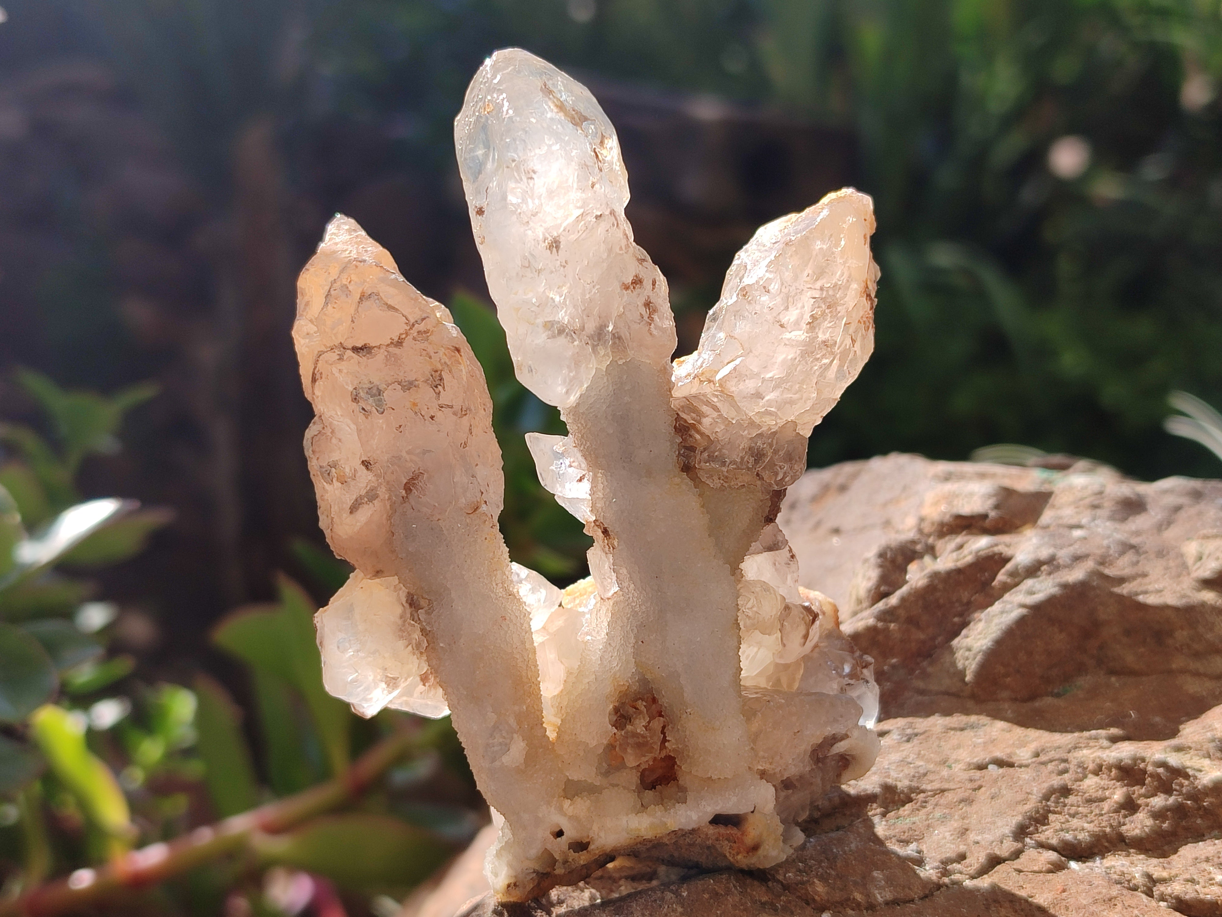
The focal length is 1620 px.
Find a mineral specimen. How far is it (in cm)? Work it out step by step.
Pixel: (648, 477)
Edge pixels: (501, 55), (666, 856)
Size in pixels = √((666 − 501)² + (856 − 55)²) = 818 px
Real size ≈ 8.8 cm
Distance from the camera = focal length × real size ÷ size in pixels = 1620 × 8.8 ÷ 818 = 17.4 cm
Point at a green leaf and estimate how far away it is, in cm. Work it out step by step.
Pixel: (291, 662)
Edge pixels: (254, 605), (347, 764)
Size in pixels = √((347 − 254)² + (764 − 605)²) = 184 px
Real size ≈ 3.3 cm
Distance from the camera = focal length × real size ÷ size in pixels = 1620 × 3.3 ÷ 184 = 29.1 cm
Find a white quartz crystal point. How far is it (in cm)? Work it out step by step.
Pixel: (421, 525)
Edge pixels: (333, 222), (523, 892)
Size in pixels = √((523 − 333)² + (892 − 222)²) = 696 px
Real size ≈ 7.4 cm
Distance from the camera = focal length × real size ÷ size in pixels = 1620 × 7.4 ÷ 696 = 17.2 cm
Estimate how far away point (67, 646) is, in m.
0.245
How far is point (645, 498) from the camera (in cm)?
17.3
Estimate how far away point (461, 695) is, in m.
0.175
